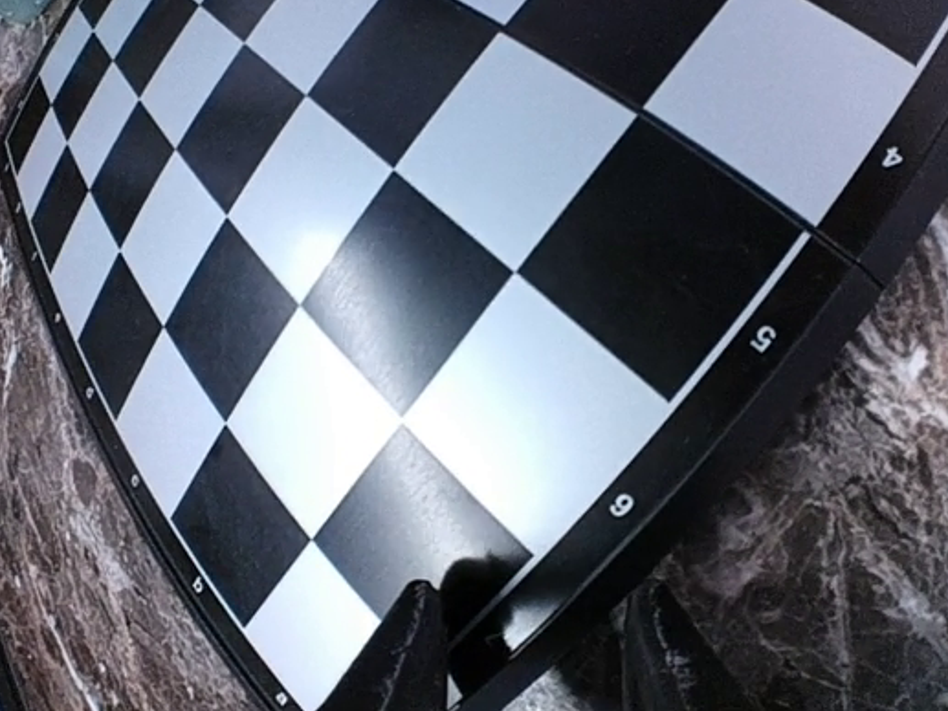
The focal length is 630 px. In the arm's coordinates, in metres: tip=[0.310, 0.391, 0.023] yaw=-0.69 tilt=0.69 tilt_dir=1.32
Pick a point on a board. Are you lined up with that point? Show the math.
Board: pixel (459, 189)
Going straight down, the gripper lands at: (535, 609)
Error right in the picture ≈ -0.012 m
Error up in the picture ≈ 0.070 m
Picture right, in the arm's axes = (cos(yaw), sin(yaw)) = (cos(-0.69), sin(-0.69)) = (0.771, -0.637)
Picture up, in the arm's axes = (-sin(yaw), cos(yaw)) = (0.637, 0.771)
Move = error right * picture right + error up * picture up = -0.012 * (0.771, -0.637) + 0.070 * (0.637, 0.771) = (0.035, 0.062) m
Goal = tip + move = (0.310, 0.391) + (0.035, 0.062) = (0.345, 0.453) m
Length of the move = sqrt(0.035^2 + 0.062^2) = 0.071 m
Lined up (within 0.02 m)? 0.071 >= 0.02, so no
